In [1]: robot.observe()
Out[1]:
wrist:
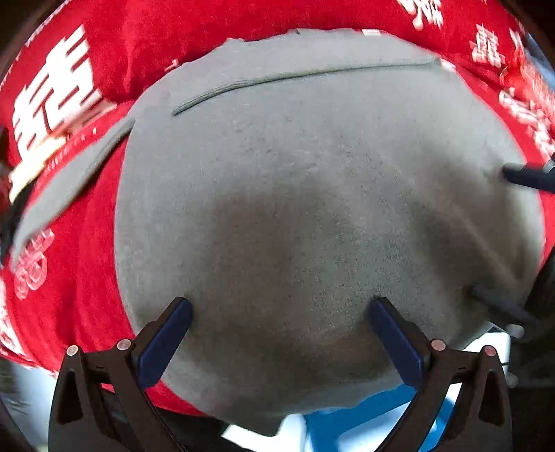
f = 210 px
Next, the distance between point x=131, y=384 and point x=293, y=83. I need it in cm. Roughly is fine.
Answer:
20
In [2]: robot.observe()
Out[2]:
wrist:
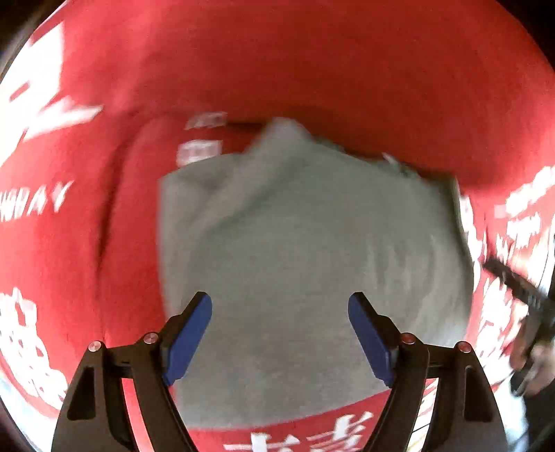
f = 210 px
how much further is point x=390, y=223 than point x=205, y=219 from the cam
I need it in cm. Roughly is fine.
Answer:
4
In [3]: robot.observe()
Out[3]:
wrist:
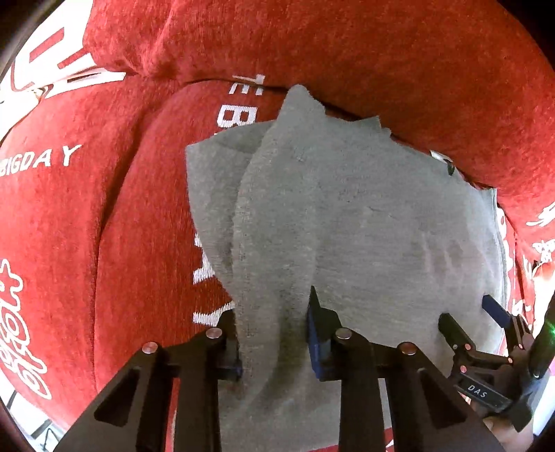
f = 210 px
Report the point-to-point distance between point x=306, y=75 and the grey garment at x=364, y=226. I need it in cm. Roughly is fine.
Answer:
16
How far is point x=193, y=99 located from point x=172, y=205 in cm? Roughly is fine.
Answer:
12
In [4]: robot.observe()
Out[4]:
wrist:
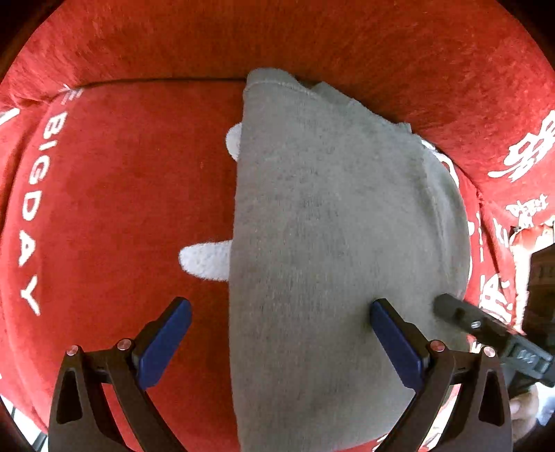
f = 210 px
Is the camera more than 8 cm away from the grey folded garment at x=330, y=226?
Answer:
Yes.
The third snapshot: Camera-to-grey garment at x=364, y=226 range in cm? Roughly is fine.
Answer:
17
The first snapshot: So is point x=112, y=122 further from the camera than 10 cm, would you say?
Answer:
Yes.
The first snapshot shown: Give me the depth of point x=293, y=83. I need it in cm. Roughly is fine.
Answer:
14
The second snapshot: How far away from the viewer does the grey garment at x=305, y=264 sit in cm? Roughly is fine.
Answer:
18
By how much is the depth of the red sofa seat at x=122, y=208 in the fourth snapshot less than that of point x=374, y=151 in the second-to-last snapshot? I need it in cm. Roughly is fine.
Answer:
7
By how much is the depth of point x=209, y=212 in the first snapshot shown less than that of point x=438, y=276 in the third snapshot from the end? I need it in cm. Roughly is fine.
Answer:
11
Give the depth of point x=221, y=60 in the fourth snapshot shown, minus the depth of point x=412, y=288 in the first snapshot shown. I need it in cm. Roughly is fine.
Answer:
4
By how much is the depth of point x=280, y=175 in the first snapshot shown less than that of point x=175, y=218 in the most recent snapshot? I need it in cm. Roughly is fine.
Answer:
2
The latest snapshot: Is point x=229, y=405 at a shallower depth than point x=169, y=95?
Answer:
Yes.
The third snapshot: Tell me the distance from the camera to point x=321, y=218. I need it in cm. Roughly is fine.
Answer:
17
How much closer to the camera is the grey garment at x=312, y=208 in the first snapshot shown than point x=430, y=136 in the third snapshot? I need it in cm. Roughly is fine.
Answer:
9
